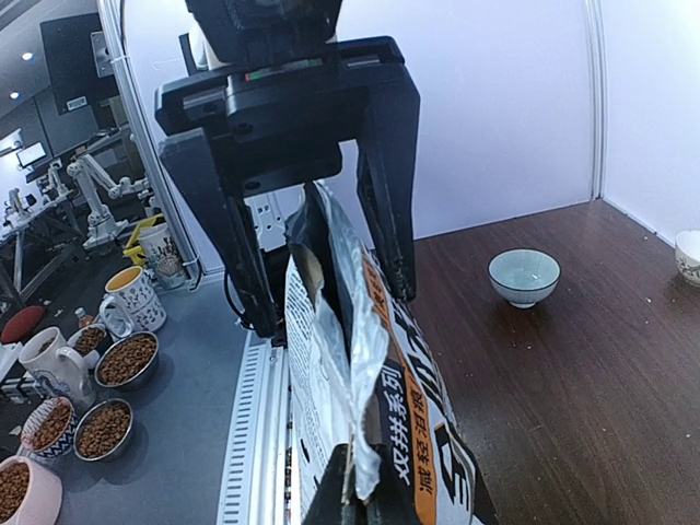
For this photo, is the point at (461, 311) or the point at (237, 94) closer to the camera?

point at (237, 94)

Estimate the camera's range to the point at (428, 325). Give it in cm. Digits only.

55.0

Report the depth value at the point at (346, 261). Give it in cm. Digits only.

12.9

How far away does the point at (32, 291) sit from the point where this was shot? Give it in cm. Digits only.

271.6

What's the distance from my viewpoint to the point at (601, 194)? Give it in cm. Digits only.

80.2

